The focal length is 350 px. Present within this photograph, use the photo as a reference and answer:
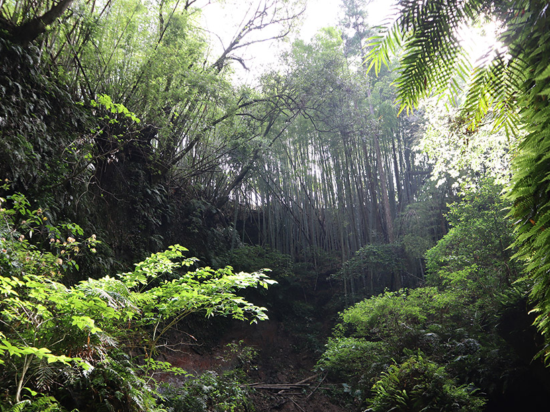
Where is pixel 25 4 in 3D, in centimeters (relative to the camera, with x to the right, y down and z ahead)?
(-254, -206, 355)

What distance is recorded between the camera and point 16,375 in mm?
1725

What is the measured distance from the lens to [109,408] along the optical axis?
1956mm

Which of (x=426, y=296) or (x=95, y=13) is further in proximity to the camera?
(x=426, y=296)

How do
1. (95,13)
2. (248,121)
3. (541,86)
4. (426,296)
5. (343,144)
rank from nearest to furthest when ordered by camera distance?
1. (541,86)
2. (95,13)
3. (426,296)
4. (248,121)
5. (343,144)

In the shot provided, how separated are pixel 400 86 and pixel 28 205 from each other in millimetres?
3428

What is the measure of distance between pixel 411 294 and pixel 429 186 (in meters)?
5.00

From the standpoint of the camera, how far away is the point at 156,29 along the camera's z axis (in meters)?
5.22

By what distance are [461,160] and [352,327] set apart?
3603mm

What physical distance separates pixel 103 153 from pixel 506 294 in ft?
17.8

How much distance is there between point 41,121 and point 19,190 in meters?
0.85

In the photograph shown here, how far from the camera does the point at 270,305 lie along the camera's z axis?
7874mm

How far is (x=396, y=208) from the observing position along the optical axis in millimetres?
9912

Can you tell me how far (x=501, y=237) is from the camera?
4.70 m

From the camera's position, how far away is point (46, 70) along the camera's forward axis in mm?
3965

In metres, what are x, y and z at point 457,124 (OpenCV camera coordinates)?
(0.73, -0.33, 1.43)

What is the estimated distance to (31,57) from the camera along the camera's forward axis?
3.70m

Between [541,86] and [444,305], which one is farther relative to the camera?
[444,305]

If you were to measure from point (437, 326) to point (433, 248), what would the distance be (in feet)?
6.04

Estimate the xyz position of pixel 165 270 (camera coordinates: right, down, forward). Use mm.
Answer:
(-765, 447, 2454)

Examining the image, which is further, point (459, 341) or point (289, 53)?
point (289, 53)

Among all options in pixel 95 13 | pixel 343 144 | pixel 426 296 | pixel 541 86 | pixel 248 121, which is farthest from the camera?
pixel 343 144

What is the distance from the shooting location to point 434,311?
4738 millimetres
